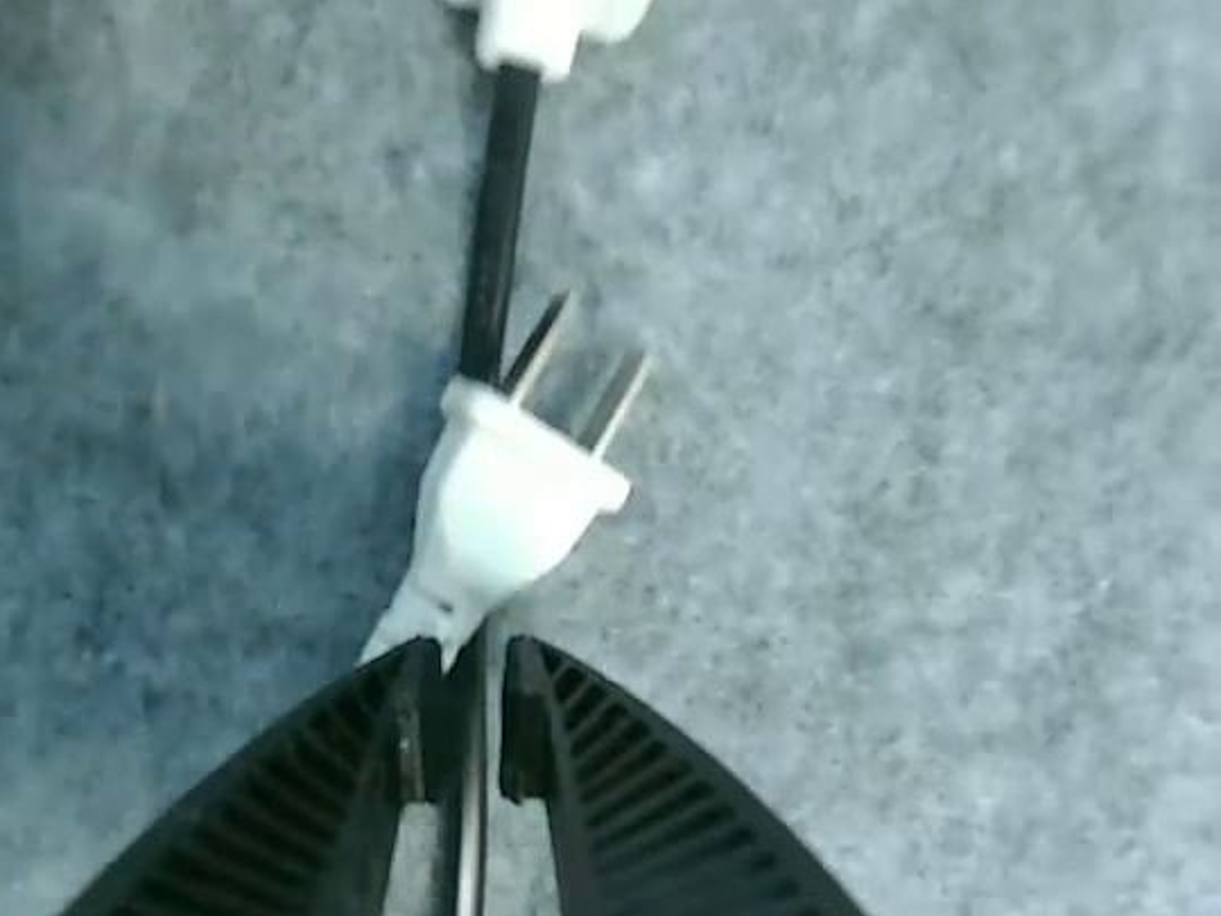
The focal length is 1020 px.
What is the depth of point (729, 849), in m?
0.090
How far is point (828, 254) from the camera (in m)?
0.134
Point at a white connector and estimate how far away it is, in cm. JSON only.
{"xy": [509, 496], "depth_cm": 11.8}
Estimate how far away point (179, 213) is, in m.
0.127
